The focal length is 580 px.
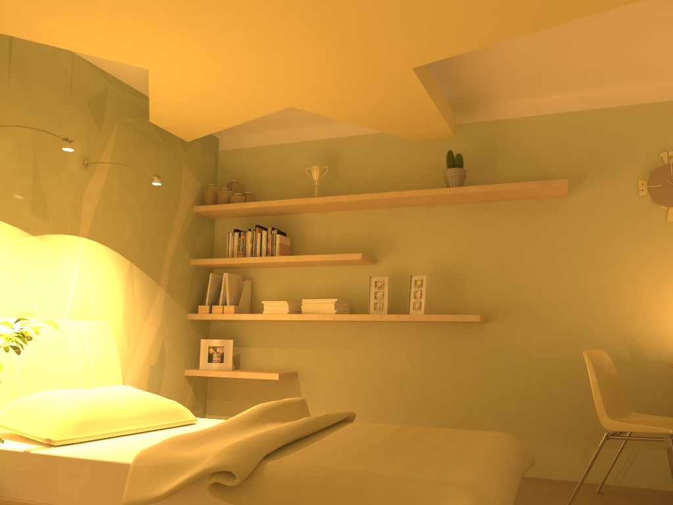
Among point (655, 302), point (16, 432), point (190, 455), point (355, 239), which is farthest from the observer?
point (355, 239)

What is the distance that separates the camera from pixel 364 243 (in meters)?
4.16

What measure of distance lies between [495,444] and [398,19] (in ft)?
5.82

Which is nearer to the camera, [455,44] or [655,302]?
[455,44]

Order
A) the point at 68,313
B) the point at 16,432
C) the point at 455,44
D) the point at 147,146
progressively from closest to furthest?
the point at 16,432
the point at 455,44
the point at 68,313
the point at 147,146

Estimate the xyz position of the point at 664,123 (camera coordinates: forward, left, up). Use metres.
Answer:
(3.57, -2.01, 0.79)

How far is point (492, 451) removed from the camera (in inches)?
83.9

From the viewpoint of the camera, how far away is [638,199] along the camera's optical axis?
3.56m

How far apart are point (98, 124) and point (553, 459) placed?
339 centimetres

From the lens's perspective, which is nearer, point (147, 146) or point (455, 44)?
point (455, 44)

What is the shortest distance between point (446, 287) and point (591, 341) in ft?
3.10

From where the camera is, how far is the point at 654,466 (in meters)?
3.34

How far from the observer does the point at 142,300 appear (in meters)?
3.79

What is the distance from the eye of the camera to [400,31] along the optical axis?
2.55 m

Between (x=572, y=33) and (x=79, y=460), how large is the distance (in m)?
3.00

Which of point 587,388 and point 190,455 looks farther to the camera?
point 587,388

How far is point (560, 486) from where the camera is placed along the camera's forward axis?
3.34m

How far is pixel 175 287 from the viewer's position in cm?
412

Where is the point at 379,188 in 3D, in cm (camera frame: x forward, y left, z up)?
(417, -31, 46)

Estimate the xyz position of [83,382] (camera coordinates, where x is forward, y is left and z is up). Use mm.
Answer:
(3055, 1328, -680)

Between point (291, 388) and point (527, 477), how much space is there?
5.47 feet

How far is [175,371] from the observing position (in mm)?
4090

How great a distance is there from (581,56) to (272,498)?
284cm
